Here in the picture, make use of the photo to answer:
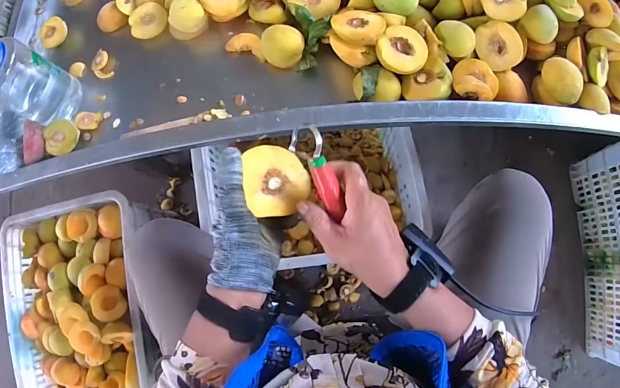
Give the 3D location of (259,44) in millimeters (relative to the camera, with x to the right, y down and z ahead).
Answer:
(-60, -203, 472)

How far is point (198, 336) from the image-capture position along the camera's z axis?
1.019 ft

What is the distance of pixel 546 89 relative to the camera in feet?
1.408

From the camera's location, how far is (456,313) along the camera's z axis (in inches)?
11.94

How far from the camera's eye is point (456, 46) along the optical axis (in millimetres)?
421

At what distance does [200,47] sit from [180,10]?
67 mm

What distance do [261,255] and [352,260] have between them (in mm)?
83

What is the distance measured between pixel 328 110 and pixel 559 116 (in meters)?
0.313

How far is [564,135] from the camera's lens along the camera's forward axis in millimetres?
857

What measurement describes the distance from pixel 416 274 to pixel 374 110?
0.621ft

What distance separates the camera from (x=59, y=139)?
0.449 m

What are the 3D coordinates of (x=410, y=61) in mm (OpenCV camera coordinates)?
(124, -161, 420)

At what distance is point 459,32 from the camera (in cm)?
41.5

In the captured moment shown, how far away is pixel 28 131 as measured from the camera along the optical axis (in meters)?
0.426

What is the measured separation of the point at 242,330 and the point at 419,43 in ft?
1.256

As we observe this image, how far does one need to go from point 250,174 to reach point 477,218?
0.294m

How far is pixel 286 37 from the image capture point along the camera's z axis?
45.4 centimetres

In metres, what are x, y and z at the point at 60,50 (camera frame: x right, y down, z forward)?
(-0.426, -0.286, 0.530)

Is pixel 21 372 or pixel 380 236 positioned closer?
pixel 380 236
